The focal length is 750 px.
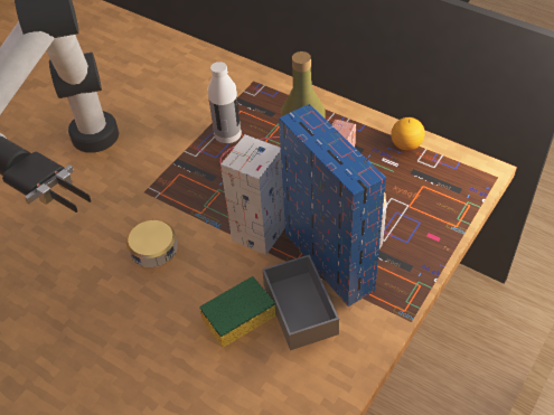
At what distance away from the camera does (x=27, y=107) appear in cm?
159.6

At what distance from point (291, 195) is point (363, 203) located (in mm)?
204

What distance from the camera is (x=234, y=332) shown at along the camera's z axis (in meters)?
1.185

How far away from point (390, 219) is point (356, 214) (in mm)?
308

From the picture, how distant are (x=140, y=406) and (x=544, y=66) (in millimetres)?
1030

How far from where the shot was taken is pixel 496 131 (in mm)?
1703

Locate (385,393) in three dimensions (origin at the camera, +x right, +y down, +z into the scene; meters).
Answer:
(0.272, 0.465, 1.855)

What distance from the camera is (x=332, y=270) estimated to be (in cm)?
121.8

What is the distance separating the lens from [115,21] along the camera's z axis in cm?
178.3

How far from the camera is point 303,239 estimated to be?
127.3 cm

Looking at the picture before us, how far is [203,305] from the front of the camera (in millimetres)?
1204

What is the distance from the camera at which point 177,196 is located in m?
1.413

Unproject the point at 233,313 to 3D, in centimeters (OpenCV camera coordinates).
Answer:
(-6.9, 16.9, 119.1)

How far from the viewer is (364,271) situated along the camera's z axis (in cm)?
118.4

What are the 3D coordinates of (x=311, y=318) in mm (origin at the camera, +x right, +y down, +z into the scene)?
(57, 182, 1221)
